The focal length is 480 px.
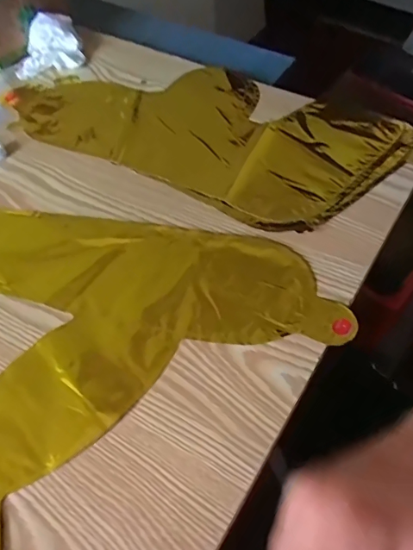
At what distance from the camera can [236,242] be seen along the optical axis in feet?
1.406

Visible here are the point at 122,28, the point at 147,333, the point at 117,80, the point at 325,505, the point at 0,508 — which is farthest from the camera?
the point at 122,28

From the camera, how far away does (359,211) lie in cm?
44.4

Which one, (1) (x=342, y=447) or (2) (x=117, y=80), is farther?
(2) (x=117, y=80)

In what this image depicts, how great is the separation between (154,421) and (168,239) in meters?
0.167

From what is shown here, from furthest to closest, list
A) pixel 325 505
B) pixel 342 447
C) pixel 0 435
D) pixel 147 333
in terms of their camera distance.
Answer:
pixel 342 447 > pixel 147 333 > pixel 0 435 > pixel 325 505

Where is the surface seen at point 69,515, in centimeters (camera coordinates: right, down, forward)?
(-8.7, 15.3, 30.4)

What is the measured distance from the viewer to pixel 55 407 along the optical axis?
347 mm

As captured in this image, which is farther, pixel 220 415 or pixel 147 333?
pixel 147 333

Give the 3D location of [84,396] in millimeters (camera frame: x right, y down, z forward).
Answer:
(-88, 89, 351)

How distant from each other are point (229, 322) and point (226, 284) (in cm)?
3.7

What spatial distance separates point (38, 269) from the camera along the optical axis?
0.426m

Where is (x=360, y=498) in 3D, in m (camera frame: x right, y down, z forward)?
(0.060, 0.087, 0.181)

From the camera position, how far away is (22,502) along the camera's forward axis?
311mm

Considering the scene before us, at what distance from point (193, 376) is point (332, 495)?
182 millimetres

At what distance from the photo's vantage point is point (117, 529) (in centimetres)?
29.6

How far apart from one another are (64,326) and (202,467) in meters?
0.160

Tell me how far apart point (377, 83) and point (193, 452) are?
87.9 cm

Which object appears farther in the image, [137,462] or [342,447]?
[342,447]

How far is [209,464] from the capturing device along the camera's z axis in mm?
315

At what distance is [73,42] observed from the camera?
61.8 centimetres

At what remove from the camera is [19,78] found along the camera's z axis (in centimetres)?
61.0

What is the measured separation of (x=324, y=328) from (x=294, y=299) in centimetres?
3.5
